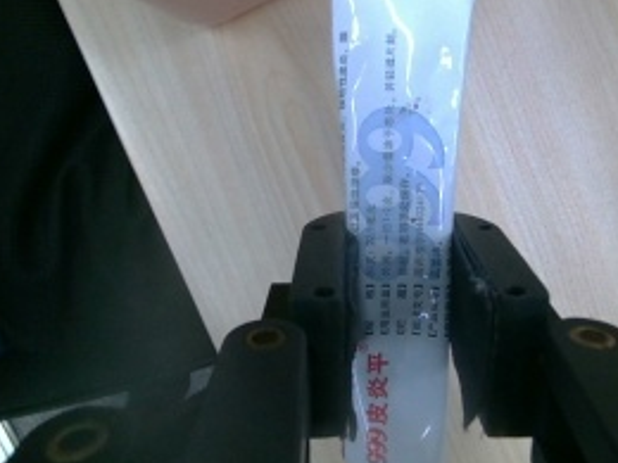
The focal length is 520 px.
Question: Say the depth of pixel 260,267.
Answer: Its depth is about 23 cm.

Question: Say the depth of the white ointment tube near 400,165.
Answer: Its depth is about 9 cm.

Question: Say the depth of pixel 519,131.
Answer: Its depth is about 20 cm.

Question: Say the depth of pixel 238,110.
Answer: Its depth is about 22 cm.

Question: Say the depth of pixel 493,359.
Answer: Its depth is about 7 cm.

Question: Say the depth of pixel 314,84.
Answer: Its depth is about 21 cm.

